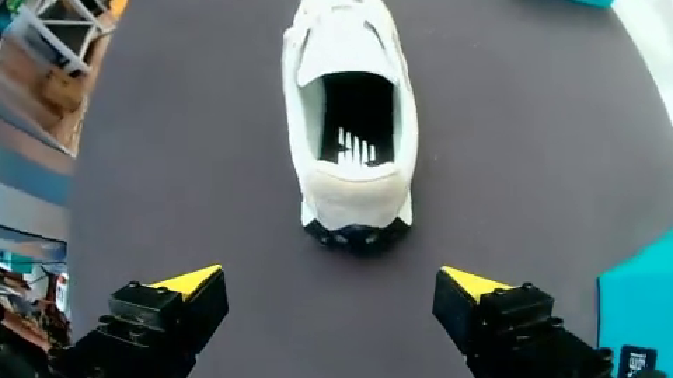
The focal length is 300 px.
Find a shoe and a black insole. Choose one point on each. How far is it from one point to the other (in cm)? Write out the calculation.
Shoe: at (341, 58), depth ≈ 18.4 cm
Black insole: at (359, 101), depth ≈ 24.6 cm
Offset across the image ≈ 2.4 cm
Depth offset = 24.6 - 18.4 = 6.2 cm
Distance = sqrt(offset across the image^2 + depth offset^2) = sqrt(2.4^2 + 6.2^2) = 6.6 cm
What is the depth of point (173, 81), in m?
0.325
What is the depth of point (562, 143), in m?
0.257
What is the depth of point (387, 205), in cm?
16.3
